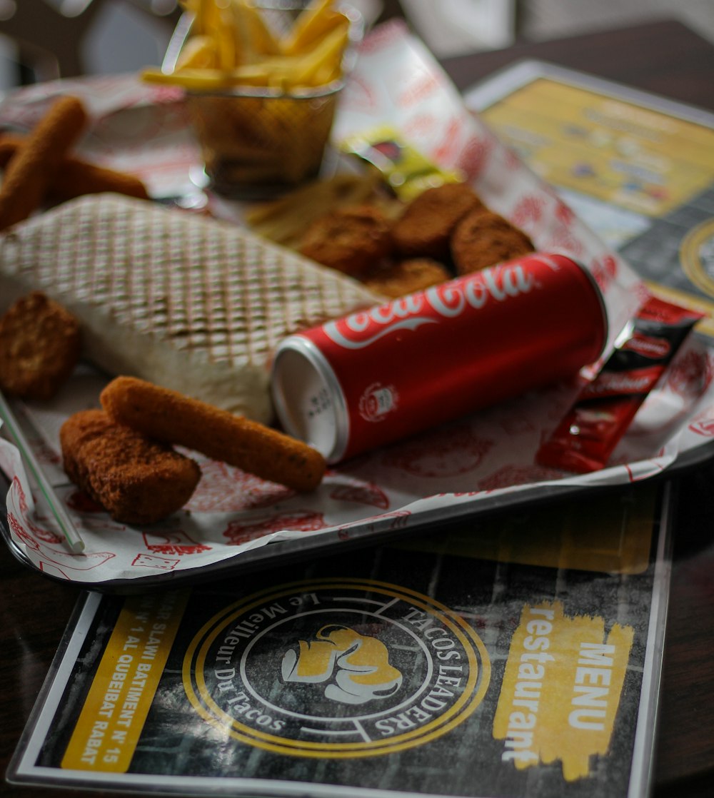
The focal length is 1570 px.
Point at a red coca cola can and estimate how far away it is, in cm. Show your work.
Pixel: (437, 353)
Edge pixels: (276, 411), (602, 298)
Size in pixels = sqrt((602 - 276)^2 + (411 - 298)^2) = 345 px
True size ≈ 13.8 cm
Distance from the camera = focal length * true size / size in pixels = 1570 * 13.8 / 345 = 62.8 cm
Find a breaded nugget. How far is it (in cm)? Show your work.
Pixel: (213, 432)
Edge pixels: (103, 391), (323, 474)
Size in pixels = sqrt((323 - 103)^2 + (474 - 391)^2) = 235 px
True size ≈ 8.9 cm
Distance from the camera = focal length * true size / size in pixels = 1570 * 8.9 / 235 = 59.5 cm
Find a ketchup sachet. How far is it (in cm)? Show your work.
Pixel: (619, 390)
Edge pixels: (560, 467), (678, 306)
Size in pixels = sqrt((678 - 560)^2 + (467 - 306)^2) = 200 px
True size ≈ 8.1 cm
Distance from the camera = focal length * true size / size in pixels = 1570 * 8.1 / 200 = 63.6 cm
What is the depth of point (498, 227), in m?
0.727
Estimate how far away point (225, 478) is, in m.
0.622
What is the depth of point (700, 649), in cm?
53.5
